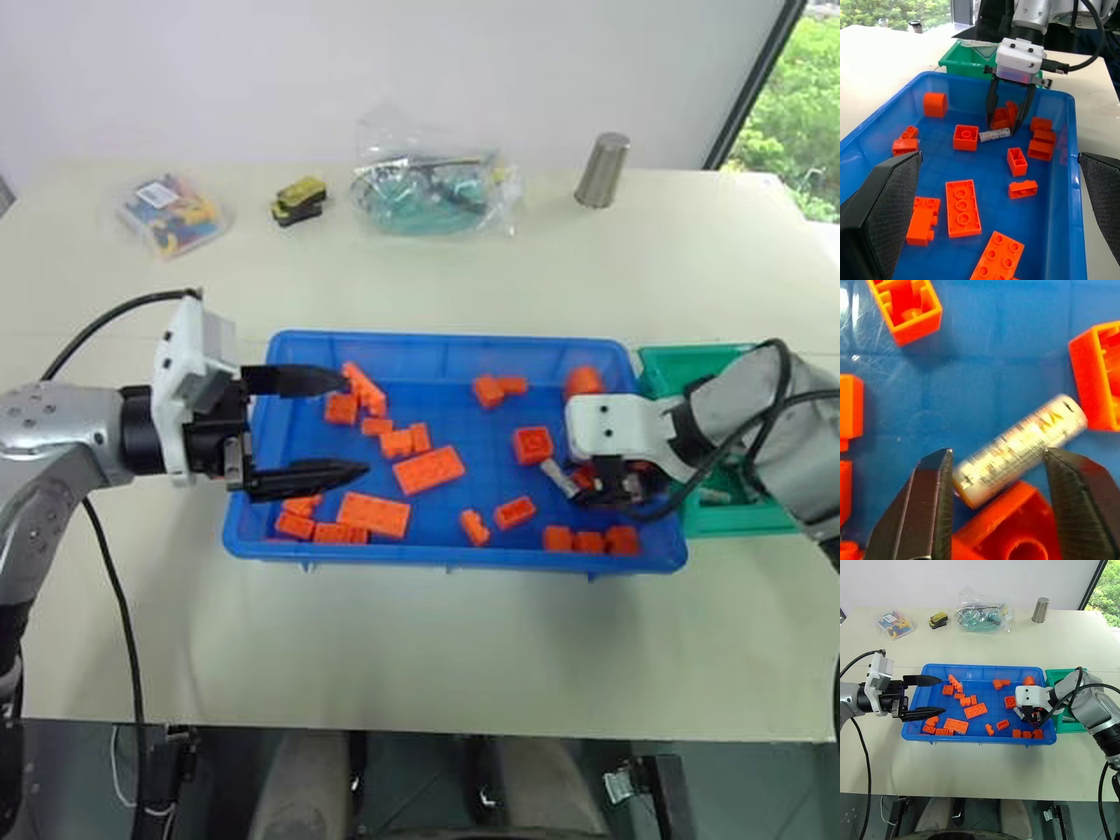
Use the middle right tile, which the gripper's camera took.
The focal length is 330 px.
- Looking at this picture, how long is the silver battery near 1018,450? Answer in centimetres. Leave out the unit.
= 5.3
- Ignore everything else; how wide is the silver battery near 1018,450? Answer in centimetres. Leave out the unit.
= 1.6
